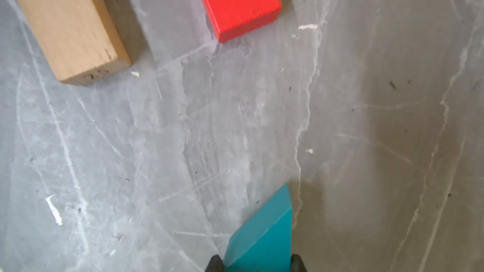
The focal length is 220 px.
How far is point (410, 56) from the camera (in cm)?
12.2
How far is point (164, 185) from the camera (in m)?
0.108
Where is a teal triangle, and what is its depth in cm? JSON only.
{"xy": [256, 262], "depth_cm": 8.3}
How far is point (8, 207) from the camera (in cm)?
9.8
